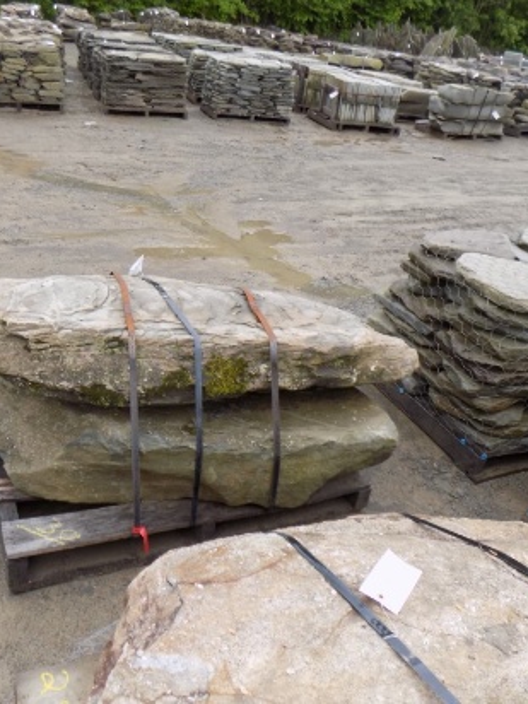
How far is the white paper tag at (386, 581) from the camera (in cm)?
207.8
